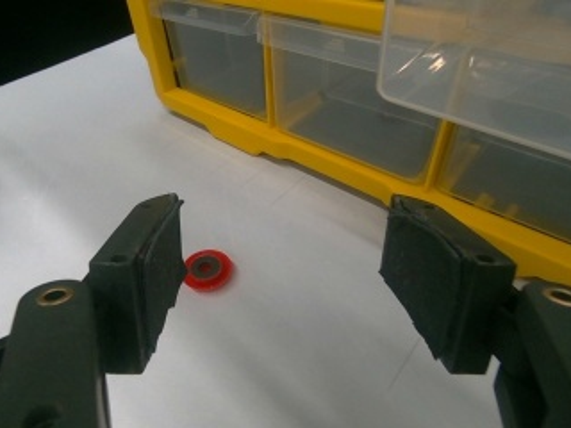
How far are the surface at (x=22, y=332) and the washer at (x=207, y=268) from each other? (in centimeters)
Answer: around 16.3 cm
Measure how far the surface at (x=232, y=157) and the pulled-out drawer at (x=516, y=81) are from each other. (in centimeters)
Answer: around 19.7 cm
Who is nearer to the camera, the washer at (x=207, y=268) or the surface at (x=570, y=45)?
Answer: the surface at (x=570, y=45)
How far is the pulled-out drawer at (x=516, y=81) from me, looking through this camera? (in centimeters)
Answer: around 16.2 cm
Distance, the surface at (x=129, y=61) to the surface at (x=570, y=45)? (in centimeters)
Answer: around 44.7 cm
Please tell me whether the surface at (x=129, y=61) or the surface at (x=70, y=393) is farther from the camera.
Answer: the surface at (x=129, y=61)
